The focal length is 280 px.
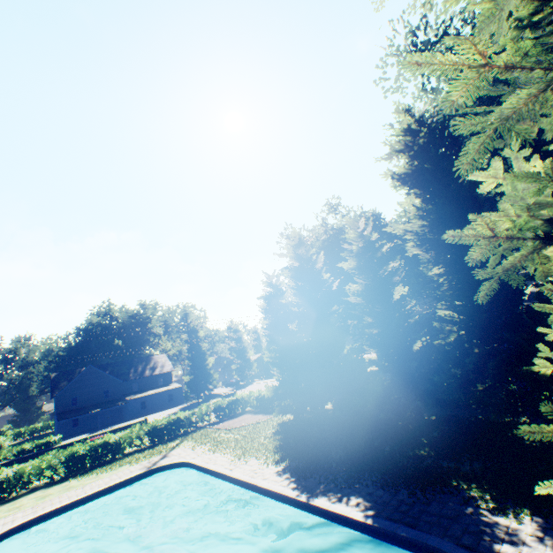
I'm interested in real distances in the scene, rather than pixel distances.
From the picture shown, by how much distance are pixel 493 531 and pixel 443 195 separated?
12.0 m

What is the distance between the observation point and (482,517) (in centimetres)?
730

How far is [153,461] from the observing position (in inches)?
785

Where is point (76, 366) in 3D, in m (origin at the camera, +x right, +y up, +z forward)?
(-44.78, -20.15, 63.54)

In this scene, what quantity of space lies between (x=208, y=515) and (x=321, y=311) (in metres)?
13.6

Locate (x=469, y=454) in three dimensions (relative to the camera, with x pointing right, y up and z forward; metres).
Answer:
(7.23, -6.68, 10.54)

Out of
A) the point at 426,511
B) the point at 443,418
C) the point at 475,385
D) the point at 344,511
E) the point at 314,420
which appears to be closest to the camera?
the point at 426,511

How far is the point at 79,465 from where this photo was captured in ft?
72.5

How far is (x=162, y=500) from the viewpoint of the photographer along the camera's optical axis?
18.0m

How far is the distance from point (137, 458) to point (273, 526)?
14834mm

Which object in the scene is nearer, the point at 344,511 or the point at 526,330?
the point at 344,511

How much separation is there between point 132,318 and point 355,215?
64.6 meters

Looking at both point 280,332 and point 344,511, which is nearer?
point 344,511

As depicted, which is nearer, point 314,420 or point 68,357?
point 314,420

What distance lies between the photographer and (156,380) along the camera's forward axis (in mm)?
60292

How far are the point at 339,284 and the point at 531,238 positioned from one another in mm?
37220

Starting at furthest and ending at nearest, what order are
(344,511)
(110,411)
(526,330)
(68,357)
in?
(68,357), (110,411), (526,330), (344,511)

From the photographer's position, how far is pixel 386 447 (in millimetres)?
13036

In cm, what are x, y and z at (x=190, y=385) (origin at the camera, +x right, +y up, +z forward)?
(-1656, -2105, 5446)

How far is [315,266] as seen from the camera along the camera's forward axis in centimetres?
2211

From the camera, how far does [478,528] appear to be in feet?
22.8

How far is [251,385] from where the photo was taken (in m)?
61.9

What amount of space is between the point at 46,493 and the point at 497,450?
25.6m
